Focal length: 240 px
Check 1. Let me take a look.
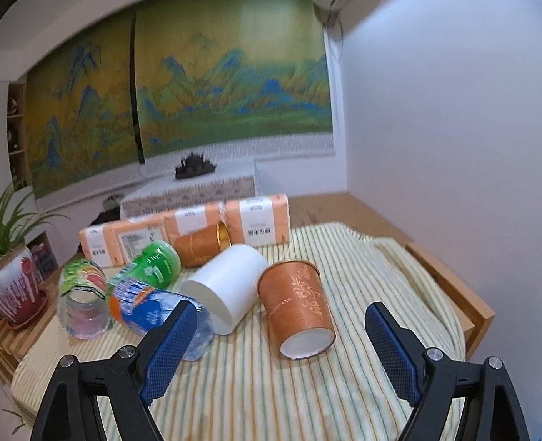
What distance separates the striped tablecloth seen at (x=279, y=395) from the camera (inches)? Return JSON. {"result_in": 6.5}
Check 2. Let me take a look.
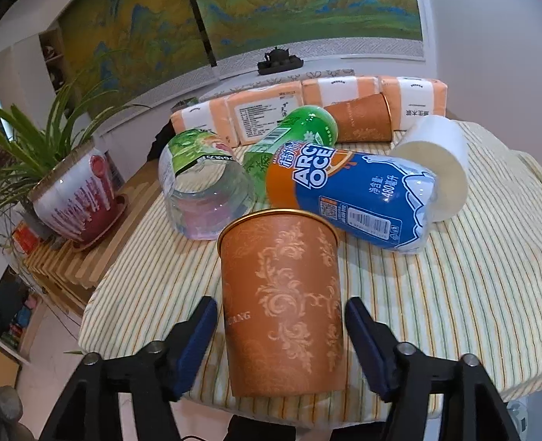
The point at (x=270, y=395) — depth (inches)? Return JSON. {"result_in": 3.0}
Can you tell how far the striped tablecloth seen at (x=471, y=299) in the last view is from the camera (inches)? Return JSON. {"result_in": 4.5}
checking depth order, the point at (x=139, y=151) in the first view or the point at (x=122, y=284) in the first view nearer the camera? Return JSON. {"result": "point at (x=122, y=284) in the first view"}
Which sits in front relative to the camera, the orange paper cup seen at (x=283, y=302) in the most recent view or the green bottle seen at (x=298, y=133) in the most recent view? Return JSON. {"result": "orange paper cup"}
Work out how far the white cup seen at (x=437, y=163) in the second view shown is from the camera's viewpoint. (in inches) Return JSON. {"result_in": 5.3}
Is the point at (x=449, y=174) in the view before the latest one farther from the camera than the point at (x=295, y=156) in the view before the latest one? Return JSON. {"result": false}
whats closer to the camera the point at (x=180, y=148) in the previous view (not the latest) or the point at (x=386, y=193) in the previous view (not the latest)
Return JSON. {"result": "point at (x=386, y=193) in the previous view (not the latest)"}
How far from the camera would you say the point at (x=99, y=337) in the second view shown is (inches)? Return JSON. {"result_in": 6.3}
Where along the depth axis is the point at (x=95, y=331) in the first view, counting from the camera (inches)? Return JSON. {"result_in": 9.0}
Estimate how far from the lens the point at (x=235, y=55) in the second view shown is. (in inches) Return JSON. {"result_in": 54.0}
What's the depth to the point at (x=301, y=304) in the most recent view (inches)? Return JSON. {"result_in": 3.7}
